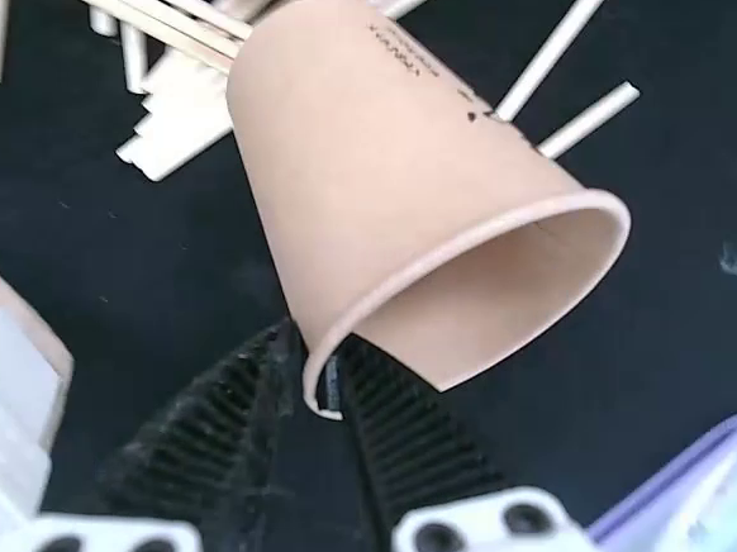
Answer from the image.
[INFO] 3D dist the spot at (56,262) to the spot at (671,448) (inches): 14.7
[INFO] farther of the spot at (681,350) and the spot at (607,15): spot at (681,350)
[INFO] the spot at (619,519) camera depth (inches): 15.2
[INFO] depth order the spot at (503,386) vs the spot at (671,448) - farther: spot at (671,448)
